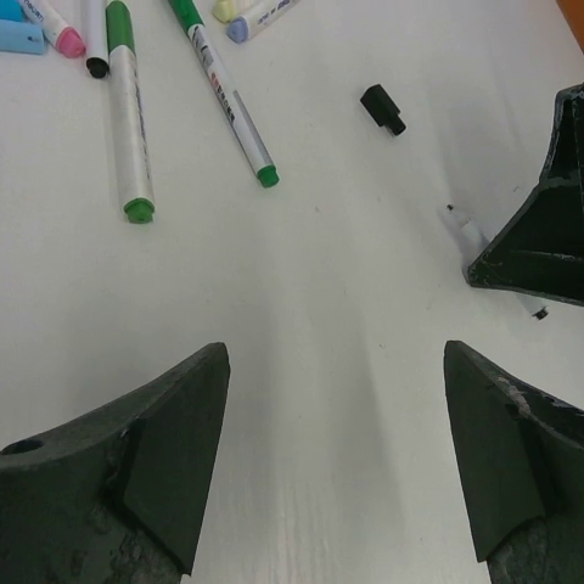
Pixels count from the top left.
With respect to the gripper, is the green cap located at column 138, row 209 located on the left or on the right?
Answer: left
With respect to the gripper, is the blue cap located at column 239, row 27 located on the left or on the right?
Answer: left
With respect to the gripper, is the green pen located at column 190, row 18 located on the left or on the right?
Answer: left
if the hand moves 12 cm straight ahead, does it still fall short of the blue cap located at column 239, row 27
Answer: Yes
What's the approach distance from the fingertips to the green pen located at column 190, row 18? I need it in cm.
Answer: 19.8
